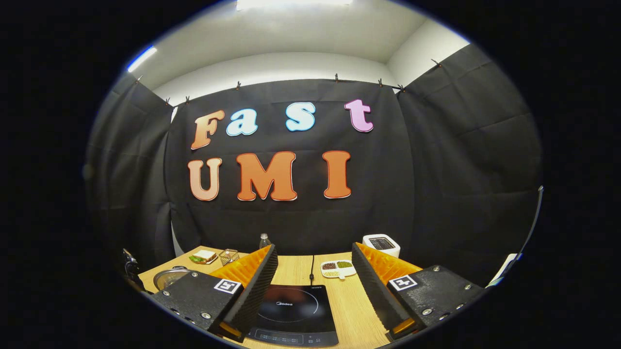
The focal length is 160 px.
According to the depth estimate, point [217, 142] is 86.1 centimetres from the camera.
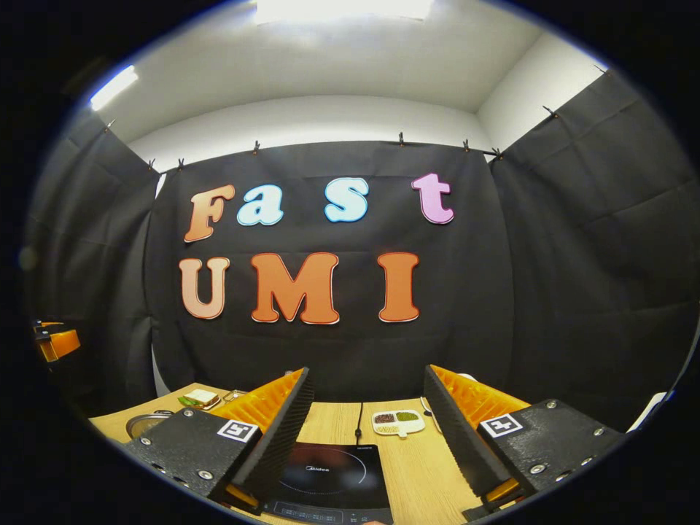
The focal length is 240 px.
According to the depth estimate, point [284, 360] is 84.9 centimetres from the camera.
